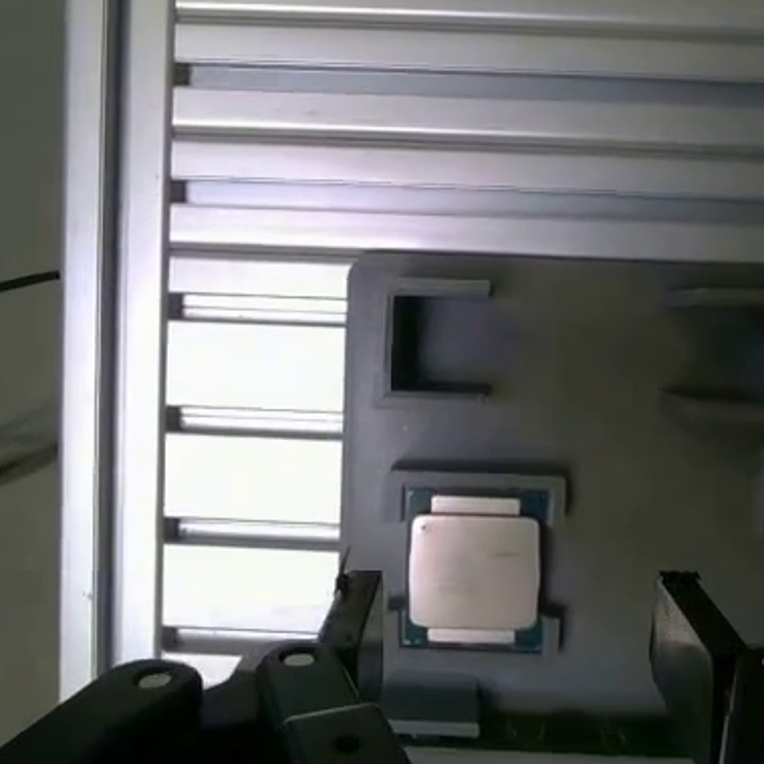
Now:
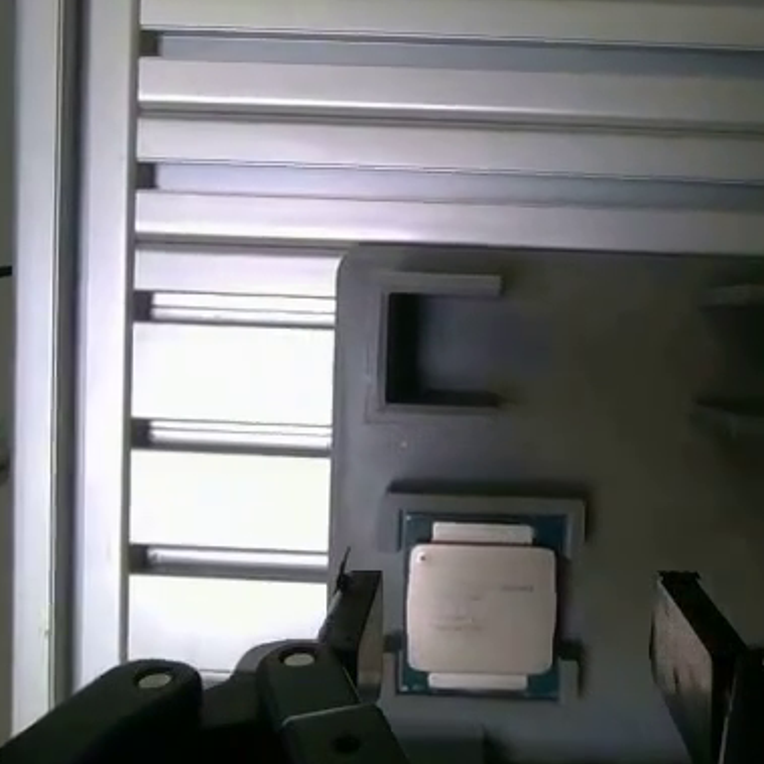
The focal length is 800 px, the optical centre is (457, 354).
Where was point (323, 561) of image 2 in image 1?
[335, 533]
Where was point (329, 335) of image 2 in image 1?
[341, 332]
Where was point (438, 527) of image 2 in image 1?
[436, 500]
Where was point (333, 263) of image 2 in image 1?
[345, 268]
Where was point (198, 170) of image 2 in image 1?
[226, 186]
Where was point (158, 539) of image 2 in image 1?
[189, 512]
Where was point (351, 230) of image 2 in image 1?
[362, 240]
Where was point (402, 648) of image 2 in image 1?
[405, 606]
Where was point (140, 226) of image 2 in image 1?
[174, 236]
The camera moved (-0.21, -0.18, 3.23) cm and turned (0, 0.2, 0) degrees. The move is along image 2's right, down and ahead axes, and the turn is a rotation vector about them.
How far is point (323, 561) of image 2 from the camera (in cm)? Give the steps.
Match in image 1: (335, 533)
Lens distortion: small
Corrected for the turn = (335, 533) rotated by (0, -0.2, 0) degrees = (332, 533)
Disparity in y = 533 − 561 = -28 px
Pixels from centre = 533 − 354 = 179 px
Depth = (focal length × move down − pixels from centre × move ahead) / disparity = (800 × (-0.18) − 179 × 3.23) / (-28) = (-144 − 578.17) / (-28) = -722.17 / (-28) = 25.8 cm
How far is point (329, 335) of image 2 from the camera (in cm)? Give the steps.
Match in image 1: (341, 332)
Lens distortion: small
Corrected for the turn = (341, 332) rotated by (0, -0.2, 0) degrees = (338, 332)
Disparity in x = 338 − 329 = 9 px, too small to triangulate
Depth by eye ≈ 24.3 cm
